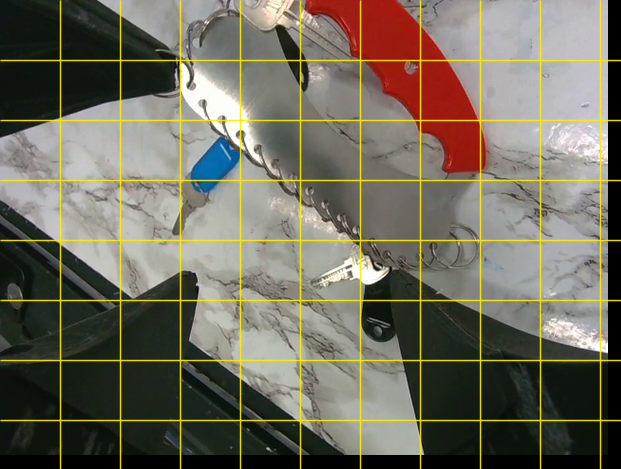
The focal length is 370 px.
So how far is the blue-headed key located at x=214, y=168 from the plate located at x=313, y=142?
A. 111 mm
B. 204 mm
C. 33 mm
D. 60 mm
A.
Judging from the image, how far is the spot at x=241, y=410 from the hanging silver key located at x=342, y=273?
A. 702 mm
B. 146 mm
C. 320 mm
B.
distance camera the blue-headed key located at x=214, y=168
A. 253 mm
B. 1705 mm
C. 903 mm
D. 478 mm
A.
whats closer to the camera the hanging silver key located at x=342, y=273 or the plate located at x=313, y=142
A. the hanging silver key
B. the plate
B.
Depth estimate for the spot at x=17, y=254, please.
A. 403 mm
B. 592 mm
A.
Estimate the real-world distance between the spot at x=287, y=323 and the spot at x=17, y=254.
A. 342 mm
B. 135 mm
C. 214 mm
A.
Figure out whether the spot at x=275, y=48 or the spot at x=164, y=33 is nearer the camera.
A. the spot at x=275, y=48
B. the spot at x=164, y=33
A.
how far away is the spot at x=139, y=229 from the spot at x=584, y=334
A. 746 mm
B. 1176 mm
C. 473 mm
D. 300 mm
D.
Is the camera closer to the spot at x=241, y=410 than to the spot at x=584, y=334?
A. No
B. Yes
A.
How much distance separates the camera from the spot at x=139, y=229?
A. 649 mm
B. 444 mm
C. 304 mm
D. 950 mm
C.
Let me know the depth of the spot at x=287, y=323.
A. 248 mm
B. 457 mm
A.
